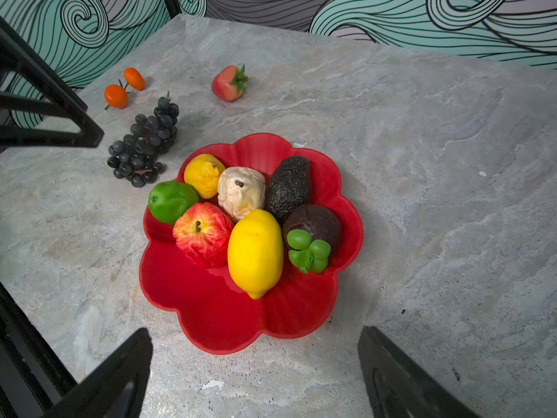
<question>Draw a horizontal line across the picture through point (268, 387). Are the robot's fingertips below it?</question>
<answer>No.</answer>
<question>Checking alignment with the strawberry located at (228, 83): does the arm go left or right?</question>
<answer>Left.</answer>
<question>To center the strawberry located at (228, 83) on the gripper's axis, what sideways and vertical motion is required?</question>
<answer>2 in left, 3 in up.</answer>
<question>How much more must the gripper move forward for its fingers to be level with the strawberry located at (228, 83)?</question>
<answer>~17 in.</answer>
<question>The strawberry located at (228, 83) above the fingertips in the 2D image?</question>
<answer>Yes.</answer>
